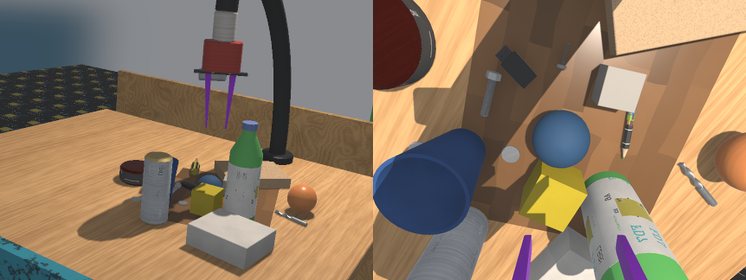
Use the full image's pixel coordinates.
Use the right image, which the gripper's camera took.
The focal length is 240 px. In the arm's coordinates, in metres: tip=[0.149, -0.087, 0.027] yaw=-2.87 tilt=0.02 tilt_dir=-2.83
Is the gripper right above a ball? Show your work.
Ball: at (560, 139)
Where the gripper would land: (562, 149)
Offset right in the picture: about -0.001 m
Offset up in the picture: about 0.010 m
Picture right, in the arm's axes = (cos(yaw), sin(yaw)) = (cos(-2.87), sin(-2.87)) = (-0.963, -0.268)
Picture up, in the arm's axes = (-sin(yaw), cos(yaw)) = (0.268, -0.963)
Move = offset right * picture right + offset up * picture up = -0.001 * (-0.963, -0.268) + 0.010 * (0.268, -0.963) = (0.004, -0.009) m
Target = tip + move = (0.149, -0.087) + (0.004, -0.009) = (0.153, -0.096) m
Length of the move = sqrt(0.004^2 + (-0.009)^2) = 0.010 m
Lined up (within 0.02 m)? 0.010 < 0.02, so yes
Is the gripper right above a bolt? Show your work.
Bolt: at (564, 58)
Where the gripper would land: (562, 149)
Offset right in the picture: about 0.003 m
Offset up in the picture: about 0.074 m
Picture right, in the arm's axes = (cos(yaw), sin(yaw)) = (cos(-2.87), sin(-2.87)) = (-0.963, -0.268)
Picture up, in the arm's axes = (-sin(yaw), cos(yaw)) = (0.268, -0.963)
Move = offset right * picture right + offset up * picture up = 0.003 * (-0.963, -0.268) + 0.074 * (0.268, -0.963) = (0.017, -0.072) m
Target = tip + move = (0.149, -0.087) + (0.017, -0.072) = (0.166, -0.159) m
Length of the move = sqrt(0.017^2 + (-0.072)^2) = 0.074 m
Lined up (within 0.02 m)? 0.074 >= 0.02, so no
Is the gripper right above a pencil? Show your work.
Pencil: at (628, 132)
Where the gripper would land: (562, 149)
Offset right in the picture: about 0.073 m
Offset up in the picture: about 0.000 m
Picture right, in the arm's axes = (cos(yaw), sin(yaw)) = (cos(-2.87), sin(-2.87)) = (-0.963, -0.268)
Picture up, in the arm's axes = (-sin(yaw), cos(yaw)) = (0.268, -0.963)
Move = offset right * picture right + offset up * picture up = 0.073 * (-0.963, -0.268) + 0.000 * (0.268, -0.963) = (-0.070, -0.020) m
Target = tip + move = (0.149, -0.087) + (-0.070, -0.020) = (0.079, -0.107) m
Length of the move = sqrt((-0.070)^2 + (-0.020)^2) = 0.073 m
Lined up (within 0.02 m)? 0.073 >= 0.02, so no
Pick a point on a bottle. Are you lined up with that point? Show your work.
Bottle: at (629, 219)
Where the gripper would land: (562, 149)
Offset right in the picture: about 0.057 m
Offset up in the picture: about -0.050 m
Picture right, in the arm's axes = (cos(yaw), sin(yaw)) = (cos(-2.87), sin(-2.87)) = (-0.963, -0.268)
Picture up, in the arm's axes = (-sin(yaw), cos(yaw)) = (0.268, -0.963)
Move = offset right * picture right + offset up * picture up = 0.057 * (-0.963, -0.268) + (-0.050) * (0.268, -0.963) = (-0.068, 0.033) m
Target = tip + move = (0.149, -0.087) + (-0.068, 0.033) = (0.081, -0.054) m
Length of the move = sqrt((-0.068)^2 + 0.033^2) = 0.076 m
Lined up (within 0.02 m)? 0.076 >= 0.02, so no
